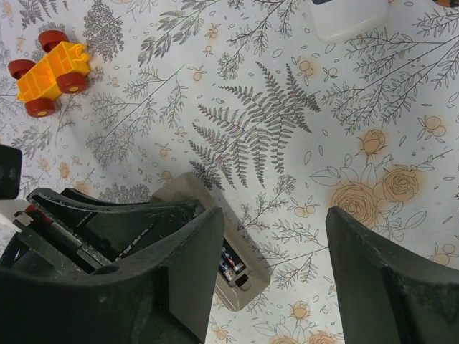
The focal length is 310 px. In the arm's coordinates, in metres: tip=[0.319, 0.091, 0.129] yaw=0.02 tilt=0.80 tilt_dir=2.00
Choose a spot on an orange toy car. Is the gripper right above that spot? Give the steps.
Orange toy car: at (50, 78)
Going straight down, the gripper lands at: (332, 174)
Gap right in the picture ≈ -0.310 m
Gap up in the picture ≈ 0.097 m
Picture right, in the arm's axes = (cos(yaw), sin(yaw)) = (cos(0.02), sin(0.02)) = (1.000, 0.020)
Picture up, in the arm's axes = (-sin(yaw), cos(yaw)) = (-0.020, 1.000)
Move = gap right · picture right + gap up · picture up = -0.310 · (1.000, 0.020) + 0.097 · (-0.020, 1.000) = (-0.312, 0.091) m
Target = tip + move = (0.319, 0.091) + (-0.312, 0.091) = (0.007, 0.182) m
Distance to move = √((-0.312)² + 0.091²) = 0.325 m
Lined up (within 0.02 m)? 0.325 ≥ 0.02, so no
